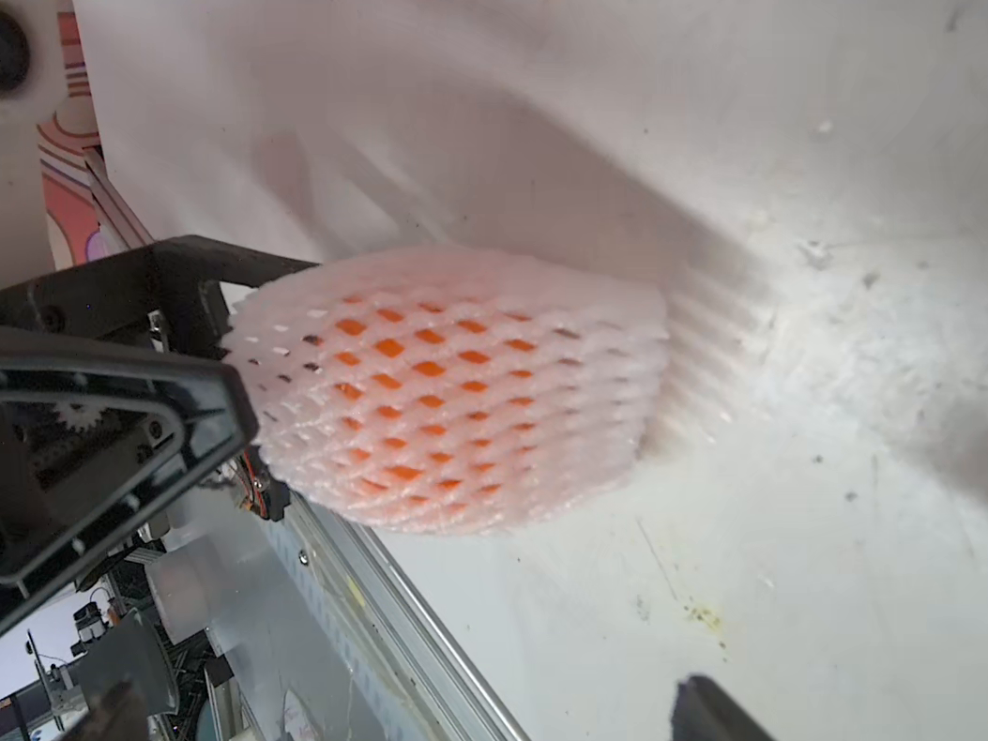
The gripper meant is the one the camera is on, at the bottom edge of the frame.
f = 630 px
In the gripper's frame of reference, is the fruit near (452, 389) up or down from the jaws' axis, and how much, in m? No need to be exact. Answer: Up by 0.02 m.
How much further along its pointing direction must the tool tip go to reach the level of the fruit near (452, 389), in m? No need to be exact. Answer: About 0.05 m.
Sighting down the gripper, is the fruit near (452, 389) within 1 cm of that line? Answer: No.
